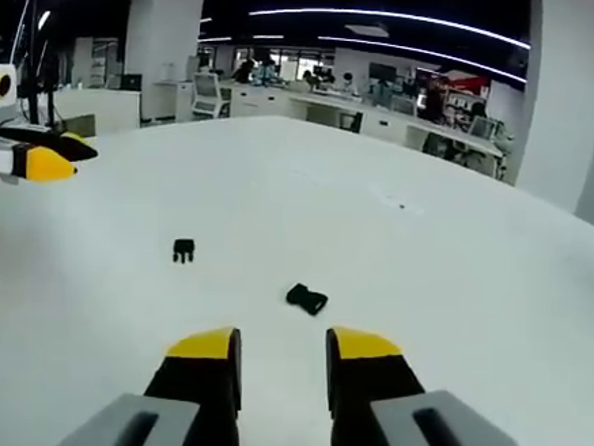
- pixel (496, 215) camera depth: 18.7 in.
- 3D distance between pixel (431, 14) and pixel (456, 267): 180.1 in.
- camera distance difference pixel (283, 192) vs pixel (352, 246): 4.1 in.
